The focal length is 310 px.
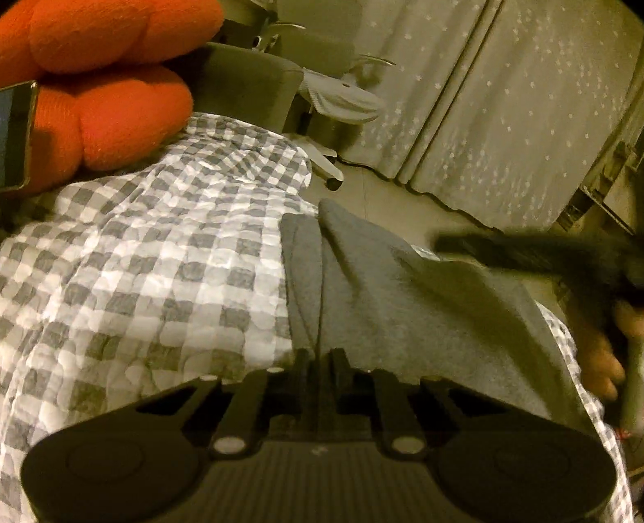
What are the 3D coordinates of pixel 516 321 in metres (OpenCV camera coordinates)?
(0.201, 0.058, 0.268)

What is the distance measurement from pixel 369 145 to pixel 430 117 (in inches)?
15.78

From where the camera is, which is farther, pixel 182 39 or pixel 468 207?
pixel 468 207

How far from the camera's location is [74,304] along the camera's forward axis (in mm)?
140

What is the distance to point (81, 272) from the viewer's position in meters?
0.158

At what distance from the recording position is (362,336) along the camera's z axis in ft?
0.639

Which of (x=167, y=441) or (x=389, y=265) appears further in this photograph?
(x=389, y=265)

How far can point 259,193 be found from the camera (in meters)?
0.324

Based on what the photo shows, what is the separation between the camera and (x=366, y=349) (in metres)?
0.188

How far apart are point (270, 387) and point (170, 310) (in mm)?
101

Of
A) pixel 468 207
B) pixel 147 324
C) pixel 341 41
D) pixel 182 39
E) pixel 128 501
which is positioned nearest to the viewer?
pixel 128 501

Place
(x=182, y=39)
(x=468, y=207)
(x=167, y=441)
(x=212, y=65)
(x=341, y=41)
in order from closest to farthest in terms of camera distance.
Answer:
(x=167, y=441) → (x=182, y=39) → (x=212, y=65) → (x=341, y=41) → (x=468, y=207)

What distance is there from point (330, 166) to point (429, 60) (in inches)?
34.00

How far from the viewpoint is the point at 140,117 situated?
0.844 feet

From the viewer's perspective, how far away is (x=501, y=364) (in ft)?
0.717

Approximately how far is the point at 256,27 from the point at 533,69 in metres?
1.544

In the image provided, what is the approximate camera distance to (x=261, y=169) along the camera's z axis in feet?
1.459

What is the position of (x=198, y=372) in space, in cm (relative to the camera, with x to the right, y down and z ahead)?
(-6.4, 5.7, 14.3)

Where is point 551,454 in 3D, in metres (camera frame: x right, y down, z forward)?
(0.055, 0.044, 0.046)

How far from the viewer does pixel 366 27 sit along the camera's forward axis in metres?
1.288

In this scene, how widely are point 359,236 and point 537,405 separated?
8.86 inches

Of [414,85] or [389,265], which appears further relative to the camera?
[414,85]

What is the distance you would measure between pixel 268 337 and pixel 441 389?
0.377ft
